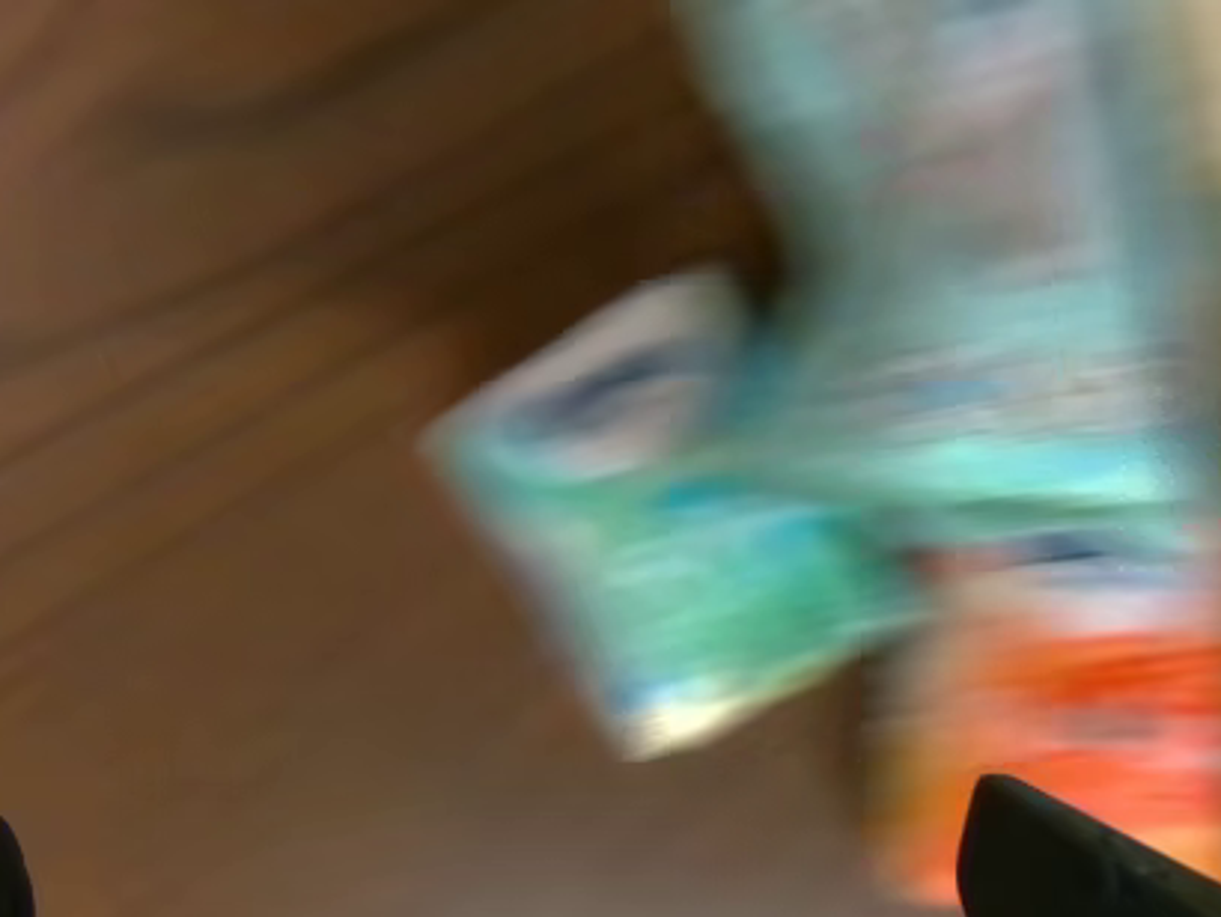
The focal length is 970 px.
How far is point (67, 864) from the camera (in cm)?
22.0
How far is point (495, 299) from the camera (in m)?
0.207
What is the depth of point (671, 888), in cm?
20.1
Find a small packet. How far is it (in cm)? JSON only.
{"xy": [707, 585], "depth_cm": 17.2}
